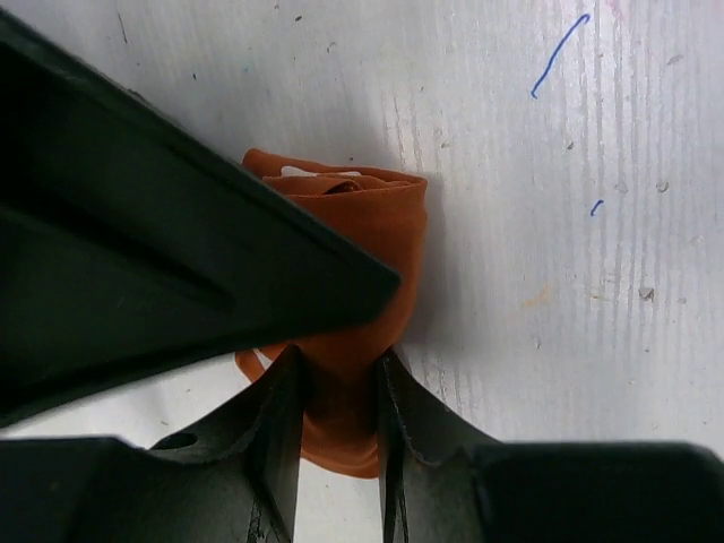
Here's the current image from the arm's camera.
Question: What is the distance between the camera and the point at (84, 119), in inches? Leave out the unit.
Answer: 3.0

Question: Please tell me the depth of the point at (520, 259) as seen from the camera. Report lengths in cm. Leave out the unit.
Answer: 13.9

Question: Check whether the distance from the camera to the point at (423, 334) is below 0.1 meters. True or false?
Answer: false

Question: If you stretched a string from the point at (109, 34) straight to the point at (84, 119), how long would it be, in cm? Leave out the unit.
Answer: 10.6

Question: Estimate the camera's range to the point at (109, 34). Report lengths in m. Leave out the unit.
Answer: 0.153

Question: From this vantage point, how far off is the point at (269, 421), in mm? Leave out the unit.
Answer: 82

